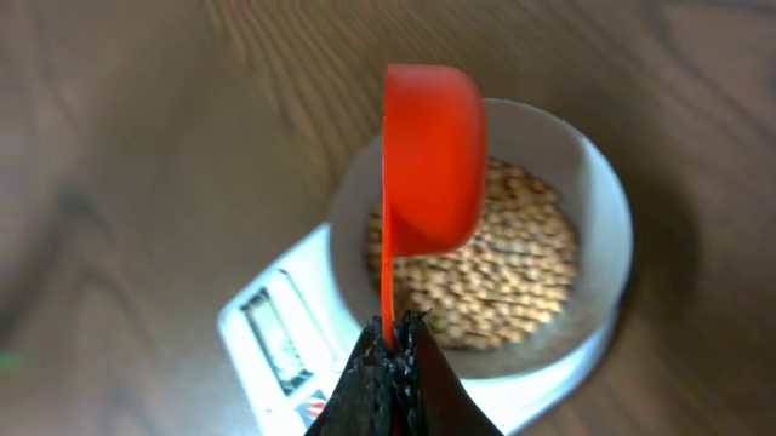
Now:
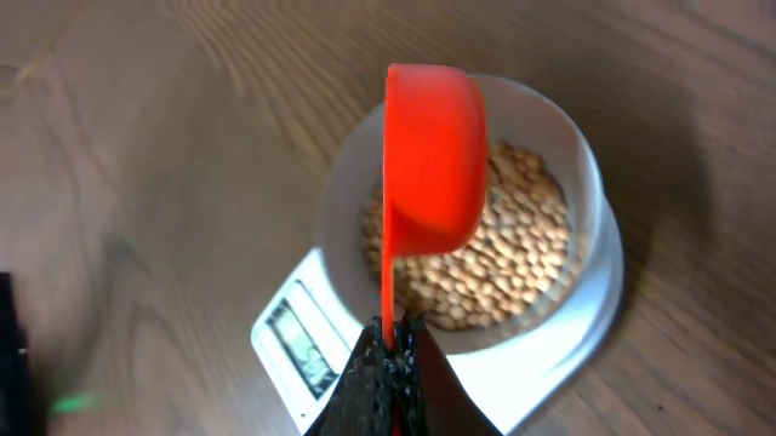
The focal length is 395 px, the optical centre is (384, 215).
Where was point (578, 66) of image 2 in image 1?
[594, 106]
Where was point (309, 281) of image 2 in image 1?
[295, 274]
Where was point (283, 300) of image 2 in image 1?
[262, 289]
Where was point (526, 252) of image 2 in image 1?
[532, 282]
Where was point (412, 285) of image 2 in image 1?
[414, 297]
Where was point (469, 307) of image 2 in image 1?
[468, 327]
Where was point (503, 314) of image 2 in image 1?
[501, 340]
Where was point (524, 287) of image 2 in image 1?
[525, 317]
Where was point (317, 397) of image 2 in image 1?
[287, 394]
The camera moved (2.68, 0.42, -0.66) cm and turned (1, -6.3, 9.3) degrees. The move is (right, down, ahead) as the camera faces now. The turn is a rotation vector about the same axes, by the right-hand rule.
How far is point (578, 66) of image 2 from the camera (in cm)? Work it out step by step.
Match in image 1: (594, 106)
Lens distortion: small
With the camera's turn undone = (594, 106) rotated by (-1, 6.3, -9.3) degrees = (630, 68)
Disparity in x = 630 - 578 = 52 px
Pixels from centre = 630 - 384 = 246 px
Depth = (focal length * move right - pixels from centre * move ahead) / disparity = (395 * 2.68 - 246 * (-0.66)) / 52 = (1058.6 - (-162.36)) / 52 = 1220.96 / 52 = 23.5 cm
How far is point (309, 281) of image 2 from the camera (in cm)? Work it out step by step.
Match in image 1: (295, 274)
Lens distortion: small
With the camera's turn undone = (295, 274) rotated by (-1, 6.3, -9.3) degrees = (350, 290)
Disparity in x = 350 - 309 = 41 px
Pixels from centre = 350 - 384 = -34 px
Depth = (focal length * move right - pixels from centre * move ahead) / disparity = (395 * 2.68 - (-34) * (-0.66)) / 41 = (1058.6 - 22.44) / 41 = 1036.16 / 41 = 25.3 cm
